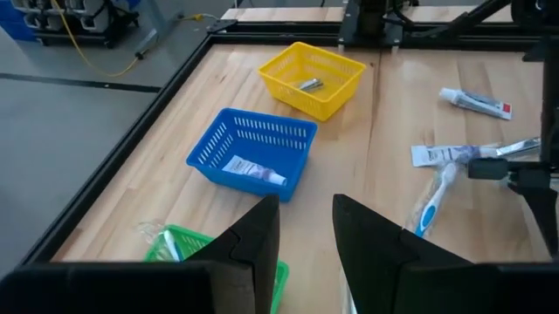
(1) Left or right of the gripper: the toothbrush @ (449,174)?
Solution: right
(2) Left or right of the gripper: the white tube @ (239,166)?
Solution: left
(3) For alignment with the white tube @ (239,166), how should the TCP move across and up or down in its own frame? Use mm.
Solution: 73mm left and 95mm down
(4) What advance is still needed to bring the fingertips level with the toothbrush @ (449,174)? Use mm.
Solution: 238mm
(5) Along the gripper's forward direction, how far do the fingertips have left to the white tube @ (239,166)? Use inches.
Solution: 11.4in
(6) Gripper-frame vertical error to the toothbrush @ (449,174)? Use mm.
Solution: 85mm down
